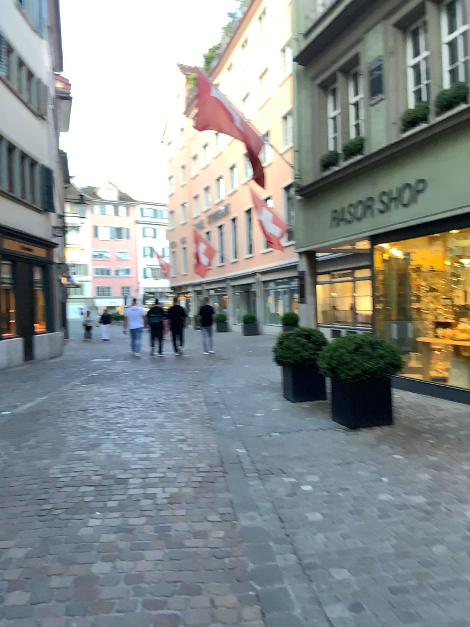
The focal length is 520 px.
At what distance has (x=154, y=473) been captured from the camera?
4.06 meters

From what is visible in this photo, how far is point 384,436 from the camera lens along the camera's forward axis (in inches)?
197

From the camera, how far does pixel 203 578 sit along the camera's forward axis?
2.54m

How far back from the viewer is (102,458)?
4.40 m

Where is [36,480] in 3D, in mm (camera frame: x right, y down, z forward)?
(-1474, 1295, 3900)

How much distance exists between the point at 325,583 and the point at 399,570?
384mm

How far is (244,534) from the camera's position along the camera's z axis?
3035 mm

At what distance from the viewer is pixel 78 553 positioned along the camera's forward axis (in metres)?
2.75

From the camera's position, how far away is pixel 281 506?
11.3 ft

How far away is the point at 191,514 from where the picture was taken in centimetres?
330

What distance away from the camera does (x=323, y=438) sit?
194 inches

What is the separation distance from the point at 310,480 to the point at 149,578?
5.56ft

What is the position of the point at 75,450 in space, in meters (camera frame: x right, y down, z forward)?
(-1.39, 1.27, 4.59)

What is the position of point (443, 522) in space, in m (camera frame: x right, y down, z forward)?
(1.25, 1.28, 3.12)
